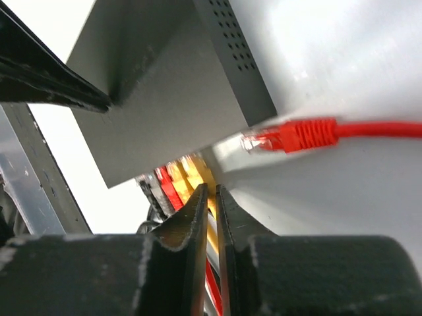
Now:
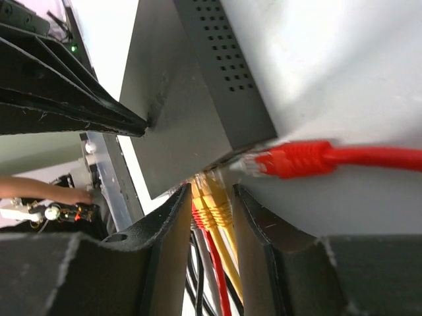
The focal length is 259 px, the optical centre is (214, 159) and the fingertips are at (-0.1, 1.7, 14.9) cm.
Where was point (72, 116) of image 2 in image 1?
[33, 83]
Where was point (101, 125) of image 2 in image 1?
[65, 97]
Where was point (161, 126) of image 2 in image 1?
[134, 103]
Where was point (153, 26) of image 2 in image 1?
out of view
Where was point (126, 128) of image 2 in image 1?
[92, 102]
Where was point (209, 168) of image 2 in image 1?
[203, 148]
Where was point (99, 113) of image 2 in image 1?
[65, 82]
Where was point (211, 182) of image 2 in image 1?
[199, 164]
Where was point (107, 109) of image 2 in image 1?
[74, 78]
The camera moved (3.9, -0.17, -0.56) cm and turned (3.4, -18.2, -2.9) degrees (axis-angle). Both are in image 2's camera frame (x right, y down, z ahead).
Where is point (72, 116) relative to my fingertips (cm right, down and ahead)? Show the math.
Same point in image 1: (33, 83)
Lens distortion: small
Corrected for the turn = (33, 83) rotated by (-3.4, 18.2, 2.9) degrees = (141, 103)
Shift in x = 141 - 72 = 69 px
Pixels from centre = 141 - 214 = -73 px
Depth = (focal length * move right - pixels from centre * move ahead) / shift = (259 * 3.9 - (-73) * (-0.56)) / 69 = (1010.1 - 40.88) / 69 = 969.22 / 69 = 14.0 cm
Right of the camera = (x - centre x) * depth / focal length = (72 - 214) * 14.0 / 259 = -7.7 cm
Down from the camera = (y - centre y) * depth / focal length = (116 - 159) * 14.0 / 259 = -2.3 cm
Offset = (right, down, depth) - fingertips = (-7.7, -2.3, 14.0) - (-0.1, 1.7, 14.9) = (-7.6, -4.0, -0.9) cm
Would closing now pinch that exact spot? no
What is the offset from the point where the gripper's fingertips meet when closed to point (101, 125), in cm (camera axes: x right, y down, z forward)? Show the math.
Same point in image 1: (65, 97)
Lens distortion: small
Corrected for the turn = (65, 97) rotated by (-3.4, 18.2, 2.9) degrees = (164, 115)
Shift in x = 164 - 101 = 63 px
Pixels from centre = 164 - 214 = -50 px
Depth = (focal length * move right - pixels from centre * move ahead) / shift = (259 * 3.9 - (-50) * (-0.56)) / 63 = (1010.1 - 28) / 63 = 982.1 / 63 = 15.6 cm
Right of the camera = (x - centre x) * depth / focal length = (101 - 214) * 15.6 / 259 = -6.8 cm
Down from the camera = (y - centre y) * depth / focal length = (125 - 159) * 15.6 / 259 = -2.0 cm
Offset = (right, down, depth) - fingertips = (-6.8, -2.0, 15.6) - (-0.1, 1.7, 14.9) = (-6.7, -3.7, 0.7) cm
Would closing now pinch that exact spot? no
